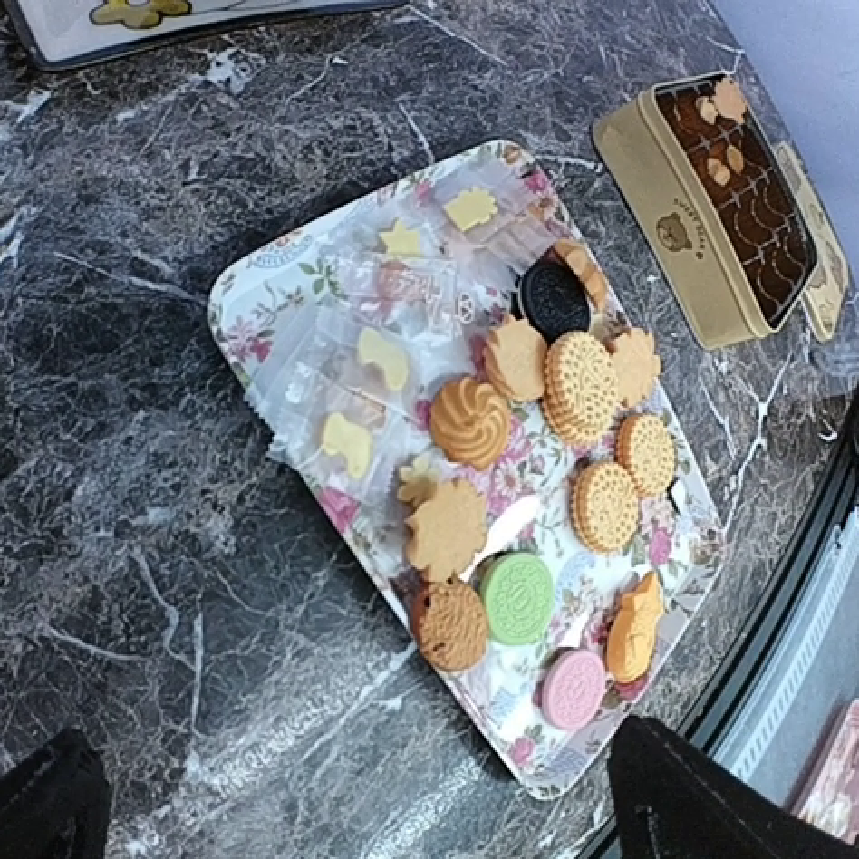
> Sorting detections by x descending, would the gold tin seen at (658, 162) come before or after an object sitting exactly at the image centre?
Before.
> Suppose the lens faces south horizontally: is the floral tray seen at (287, 276) more to the east or west of the image centre?
East.
> Suppose the image is cut in two down the middle and only the left piece is saved. Is the part of the floral tray seen at (287, 276) in the saved piece?
Yes.
